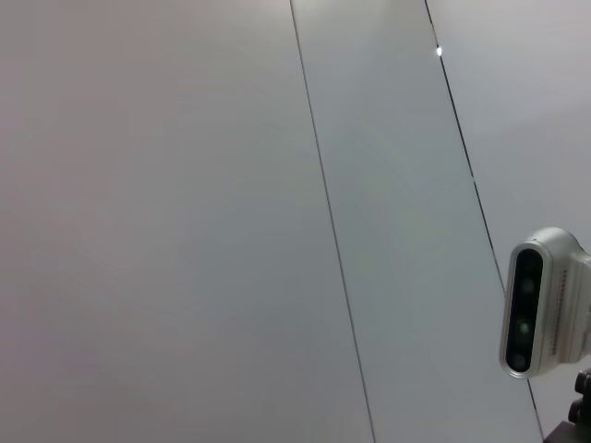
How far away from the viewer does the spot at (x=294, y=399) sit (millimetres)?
523
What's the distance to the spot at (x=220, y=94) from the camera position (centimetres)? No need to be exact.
58
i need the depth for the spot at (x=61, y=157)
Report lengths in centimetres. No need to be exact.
44
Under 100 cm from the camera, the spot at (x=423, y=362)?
yes
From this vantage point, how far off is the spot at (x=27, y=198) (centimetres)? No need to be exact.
41
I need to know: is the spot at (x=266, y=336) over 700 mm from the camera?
no
